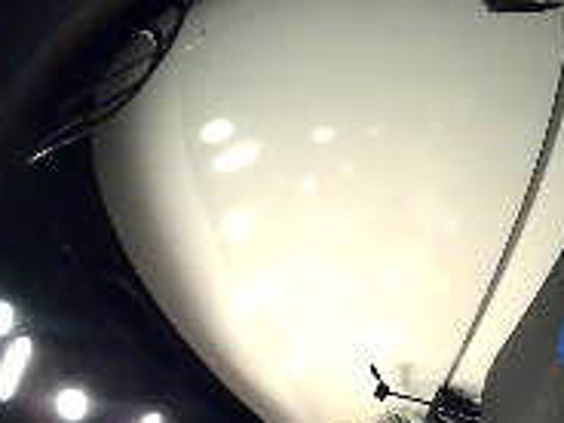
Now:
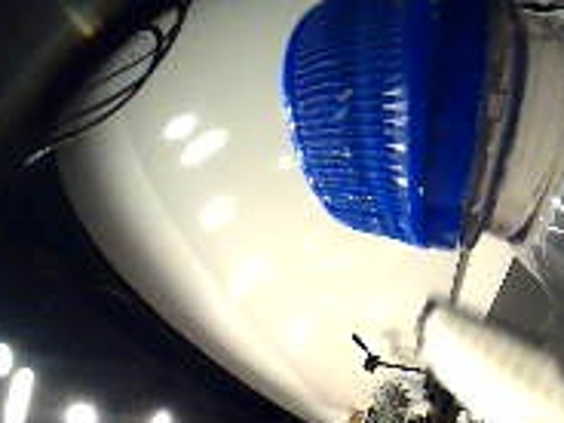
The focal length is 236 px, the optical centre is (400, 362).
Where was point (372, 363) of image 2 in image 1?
[383, 392]
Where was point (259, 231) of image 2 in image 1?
[300, 258]
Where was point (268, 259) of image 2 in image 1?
[302, 284]
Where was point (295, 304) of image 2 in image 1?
[317, 329]
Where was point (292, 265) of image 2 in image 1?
[325, 294]
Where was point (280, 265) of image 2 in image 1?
[312, 292]
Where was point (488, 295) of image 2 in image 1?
[496, 344]
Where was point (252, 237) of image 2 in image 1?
[292, 263]
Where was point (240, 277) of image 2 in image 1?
[267, 296]
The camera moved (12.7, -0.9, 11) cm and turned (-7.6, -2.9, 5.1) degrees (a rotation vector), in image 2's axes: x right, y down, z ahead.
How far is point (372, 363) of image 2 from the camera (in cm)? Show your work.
Match in image 1: (383, 392)
Lens distortion: small
Without the rotation = (383, 392) rotated by (7.6, 2.9, -5.1) degrees = (396, 361)
Disparity in x = 396 - 372 = 24 px
Pixels from centre = 396 - 400 = -4 px
Depth = (focal length * move right - pixels from centre * move ahead) / disparity = (236 * 12.7 - (-4) * 11) / 24 = (2997.2 - (-44)) / 24 = 3041.2 / 24 = 126.7 cm
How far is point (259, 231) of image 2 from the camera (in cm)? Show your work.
Match in image 1: (300, 258)
Lens distortion: too large to triangulate
Depth by eye ~ 75.9 cm
